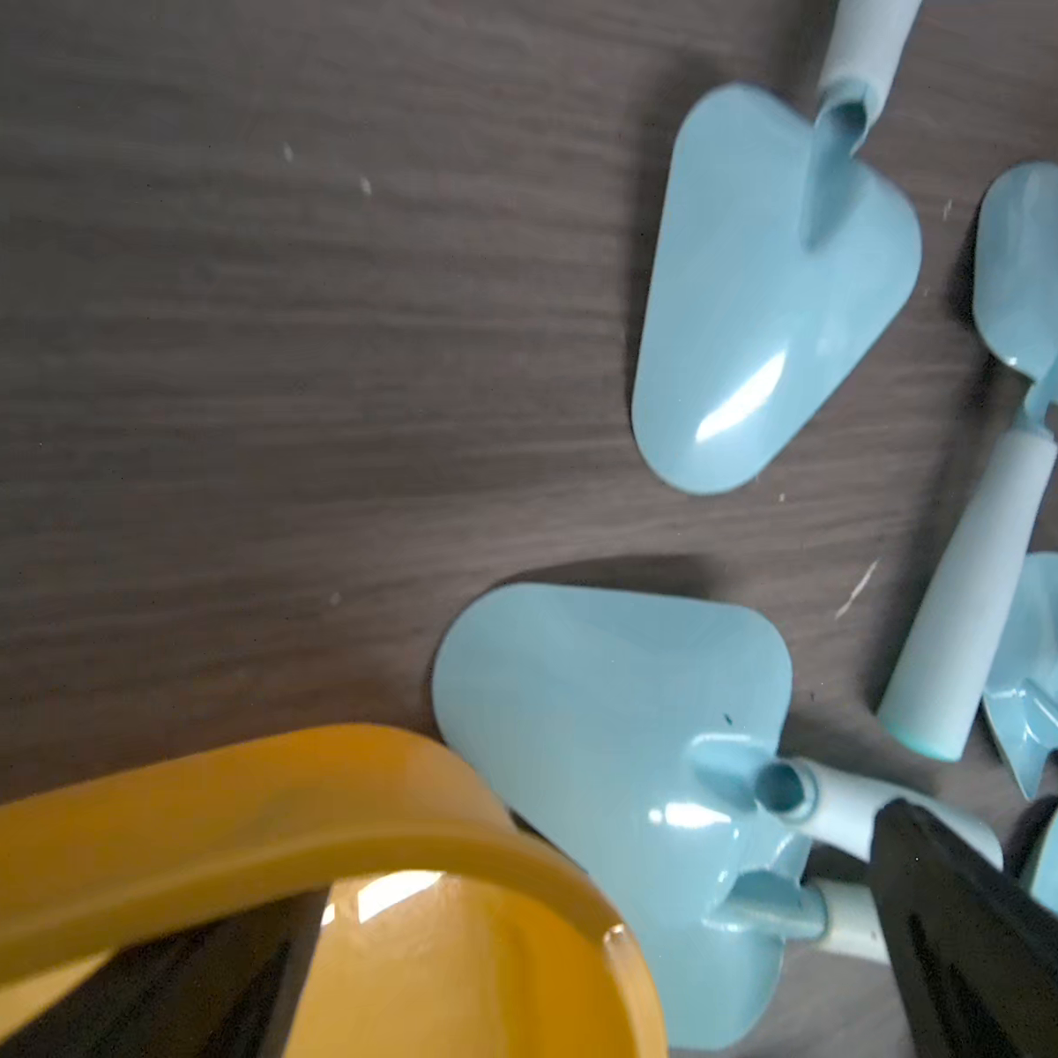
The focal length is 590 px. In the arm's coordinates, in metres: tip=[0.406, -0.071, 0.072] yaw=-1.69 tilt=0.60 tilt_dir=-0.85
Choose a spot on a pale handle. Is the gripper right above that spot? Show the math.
Pale handle: pixel (929, 703)
Where the gripper would land: (514, 744)
Gap right in the picture ≈ 0.130 m
Gap up in the picture ≈ -0.009 m (as if seen from straight overhead; perspective puts the point's pixel above the landing spot)
Picture right, in the arm's axes = (cos(yaw), sin(yaw)) = (cos(-1.69), sin(-1.69)) = (-0.119, -0.993)
Picture up, in the arm's axes = (-sin(yaw), cos(yaw)) = (0.993, -0.119)
Move = gap right × picture right + gap up × picture up = 0.130 × (-0.119, -0.993) + (-0.009) × (0.993, -0.119) = (-0.024, -0.128) m
Goal = tip + move = (0.406, -0.071) + (-0.024, -0.128) = (0.382, -0.199) m
Length of the move = √((-0.024)² + (-0.128)²) = 0.130 m
Lined up (within 0.02 m)? 0.130 ≥ 0.02, so no
